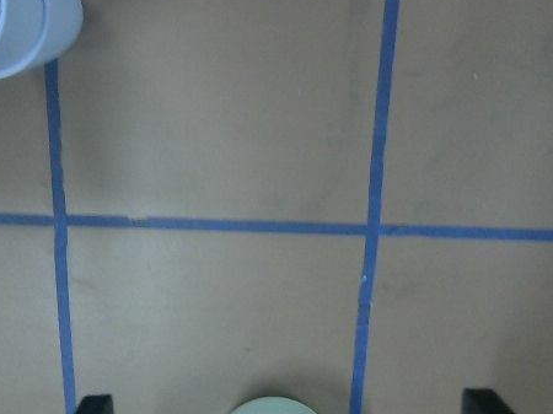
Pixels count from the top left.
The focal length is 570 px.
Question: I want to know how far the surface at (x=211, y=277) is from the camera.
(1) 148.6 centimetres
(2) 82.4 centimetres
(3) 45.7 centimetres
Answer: 3

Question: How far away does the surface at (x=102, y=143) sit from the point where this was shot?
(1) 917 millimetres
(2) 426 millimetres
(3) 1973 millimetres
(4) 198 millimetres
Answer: 2

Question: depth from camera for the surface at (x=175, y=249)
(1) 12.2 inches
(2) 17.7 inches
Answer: 2

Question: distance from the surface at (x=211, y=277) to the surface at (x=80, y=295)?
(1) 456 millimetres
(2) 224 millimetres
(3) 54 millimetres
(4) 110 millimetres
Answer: 4

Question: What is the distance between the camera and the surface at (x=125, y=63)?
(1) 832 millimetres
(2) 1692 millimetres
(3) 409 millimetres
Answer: 3

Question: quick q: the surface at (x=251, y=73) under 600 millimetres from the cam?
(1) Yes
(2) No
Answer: 1

